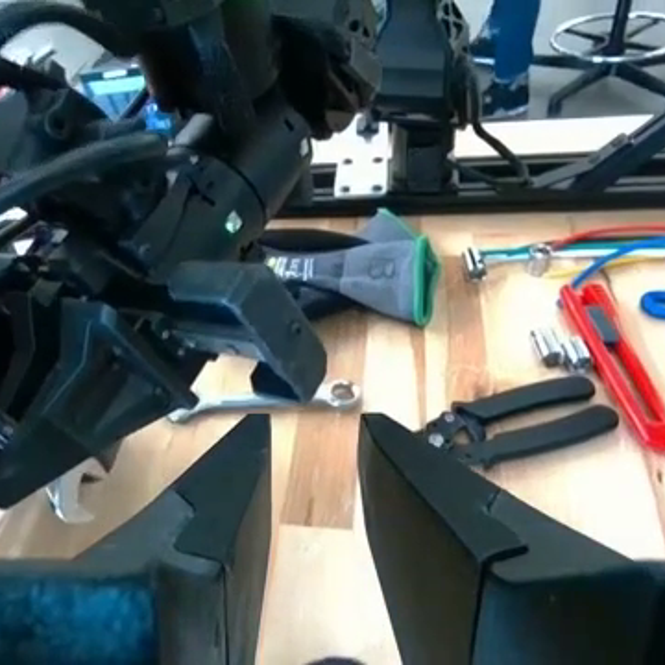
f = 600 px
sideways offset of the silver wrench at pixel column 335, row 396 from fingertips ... right 1.4 in
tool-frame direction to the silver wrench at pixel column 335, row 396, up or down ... down
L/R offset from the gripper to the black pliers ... right 6.7 in
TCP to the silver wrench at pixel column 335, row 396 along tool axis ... 11.3 in
